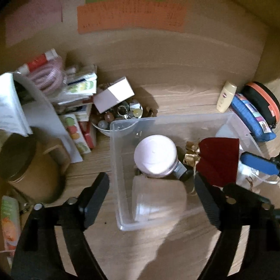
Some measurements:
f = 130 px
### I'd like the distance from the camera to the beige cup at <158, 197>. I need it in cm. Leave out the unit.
14.5

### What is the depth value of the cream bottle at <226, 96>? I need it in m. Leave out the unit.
0.302

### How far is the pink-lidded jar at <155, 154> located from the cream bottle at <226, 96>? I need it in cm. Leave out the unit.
29.0

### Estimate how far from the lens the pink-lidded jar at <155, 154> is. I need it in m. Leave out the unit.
0.176

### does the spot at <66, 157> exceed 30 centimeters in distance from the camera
Nope

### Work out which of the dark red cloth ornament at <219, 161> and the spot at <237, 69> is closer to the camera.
dark red cloth ornament at <219, 161>

